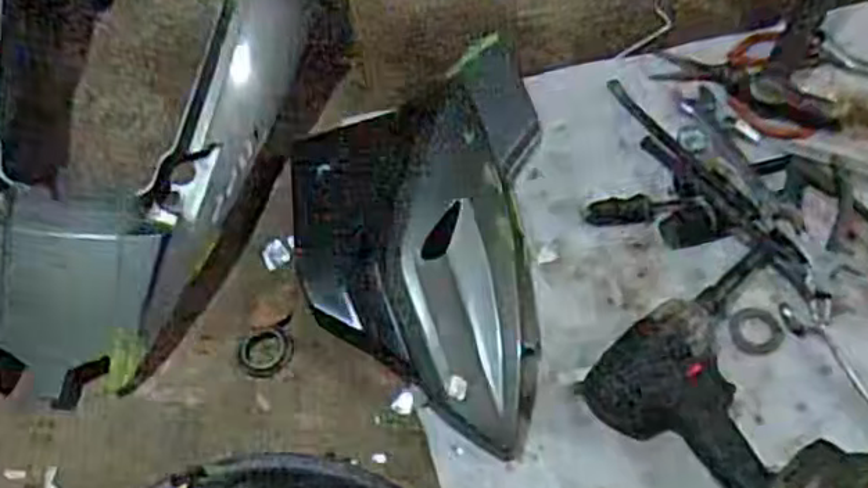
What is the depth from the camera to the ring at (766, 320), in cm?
75.4
